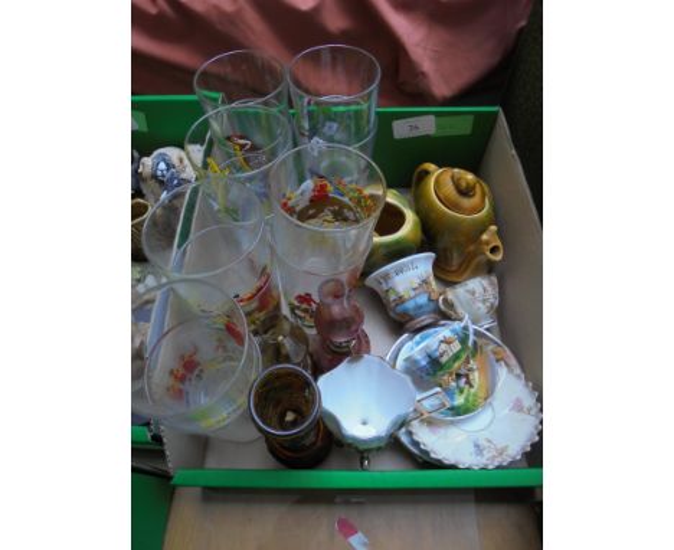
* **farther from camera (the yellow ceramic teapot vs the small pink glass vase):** The yellow ceramic teapot.
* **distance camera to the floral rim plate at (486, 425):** 50.1 cm.
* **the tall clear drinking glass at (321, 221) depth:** 49.3 cm.
